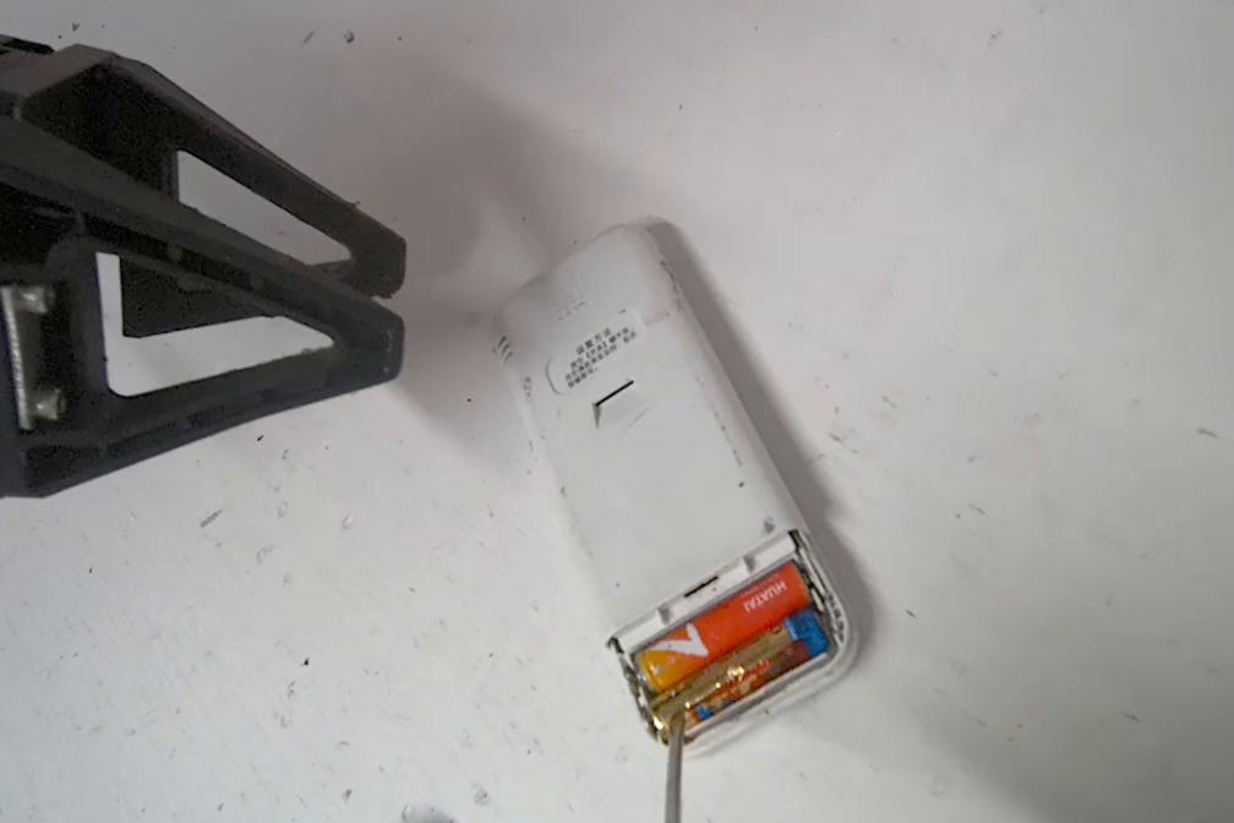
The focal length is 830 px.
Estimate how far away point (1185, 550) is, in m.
0.17
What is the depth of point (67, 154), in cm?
14.8
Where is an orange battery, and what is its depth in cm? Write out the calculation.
Location: (771, 598)
Opposite edges: (642, 677), (803, 581)
Size in pixels = sqrt((803 - 642)^2 + (677 - 581)^2) = 187 px
Actual size: about 4.1 cm
Depth = focal length * actual size / size in pixels = 830 * 4.1 / 187 = 18.2 cm
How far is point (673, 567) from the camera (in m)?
0.19
